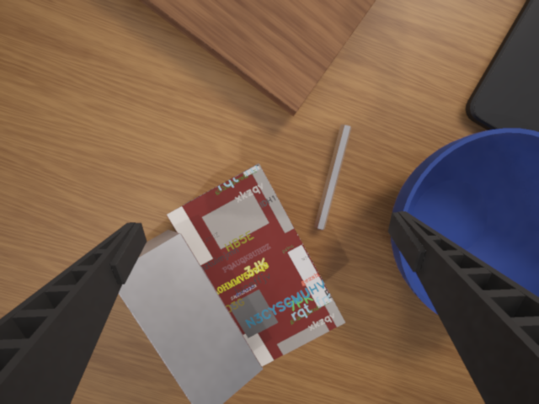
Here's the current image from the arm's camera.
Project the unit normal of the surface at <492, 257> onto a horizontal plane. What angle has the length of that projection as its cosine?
roughly 48°
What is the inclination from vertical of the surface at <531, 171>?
roughly 30°
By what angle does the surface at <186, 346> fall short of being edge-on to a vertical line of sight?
roughly 67°
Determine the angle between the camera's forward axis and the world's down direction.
roughly 8°
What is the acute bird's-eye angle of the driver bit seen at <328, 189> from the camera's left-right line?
roughly 77°
